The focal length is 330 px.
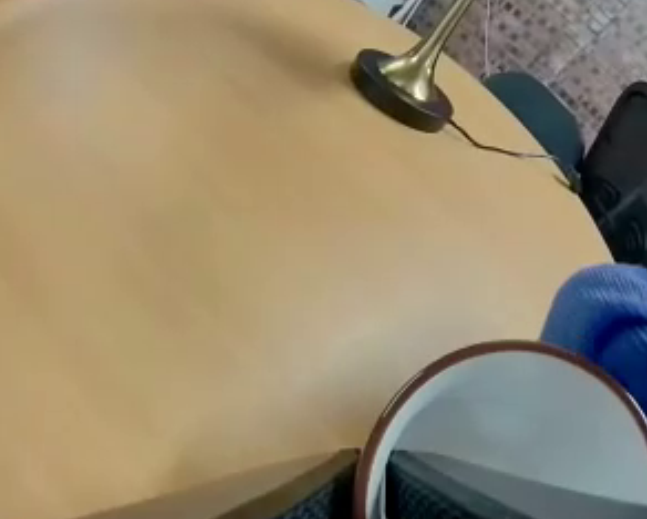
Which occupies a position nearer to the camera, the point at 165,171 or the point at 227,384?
the point at 227,384

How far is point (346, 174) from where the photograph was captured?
0.254 m

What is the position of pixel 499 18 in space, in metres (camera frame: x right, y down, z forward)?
(0.972, -1.436, 1.584)

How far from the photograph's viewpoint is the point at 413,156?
12.23 inches

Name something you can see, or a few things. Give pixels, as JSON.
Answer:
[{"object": "mug", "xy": [512, 453]}, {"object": "cloth", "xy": [632, 349]}]

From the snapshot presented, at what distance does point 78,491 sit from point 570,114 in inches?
49.67

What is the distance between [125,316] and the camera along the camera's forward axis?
141mm

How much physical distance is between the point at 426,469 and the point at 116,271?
156 mm

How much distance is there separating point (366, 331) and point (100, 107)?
228mm

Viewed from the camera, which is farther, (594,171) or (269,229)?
(594,171)

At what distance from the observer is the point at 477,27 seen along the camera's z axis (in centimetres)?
167.0

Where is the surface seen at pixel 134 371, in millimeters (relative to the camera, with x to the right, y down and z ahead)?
(-81, 46, 130)

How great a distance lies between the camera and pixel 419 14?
1.765 meters

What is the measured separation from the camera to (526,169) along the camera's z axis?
442 mm

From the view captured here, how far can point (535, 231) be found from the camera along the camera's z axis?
337 millimetres

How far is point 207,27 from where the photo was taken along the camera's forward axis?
31.1cm

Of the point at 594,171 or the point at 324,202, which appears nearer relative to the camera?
the point at 324,202

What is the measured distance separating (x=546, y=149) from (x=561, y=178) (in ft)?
1.428
